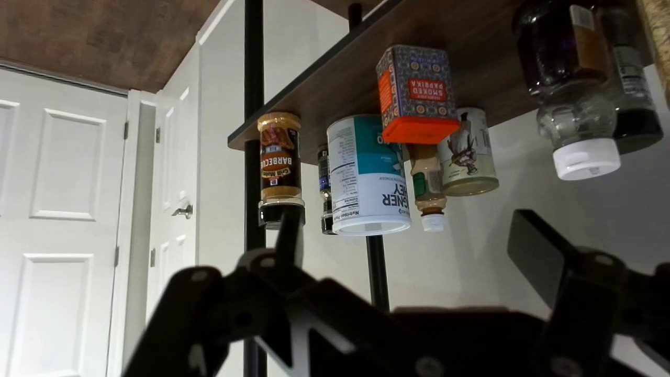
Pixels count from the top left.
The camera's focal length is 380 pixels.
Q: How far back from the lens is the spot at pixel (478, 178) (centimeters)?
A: It's roughly 46.5 centimeters from the lens.
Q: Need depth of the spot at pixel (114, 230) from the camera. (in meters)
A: Roughly 2.223 meters from the viewpoint.
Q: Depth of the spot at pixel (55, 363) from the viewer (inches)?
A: 75.6 inches from the camera.
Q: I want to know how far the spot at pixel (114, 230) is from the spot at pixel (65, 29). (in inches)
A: About 42.4 inches.
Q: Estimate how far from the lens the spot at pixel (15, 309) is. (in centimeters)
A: Roughly 189.1 centimeters from the viewpoint.
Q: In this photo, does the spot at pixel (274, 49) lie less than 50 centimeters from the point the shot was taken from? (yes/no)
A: No
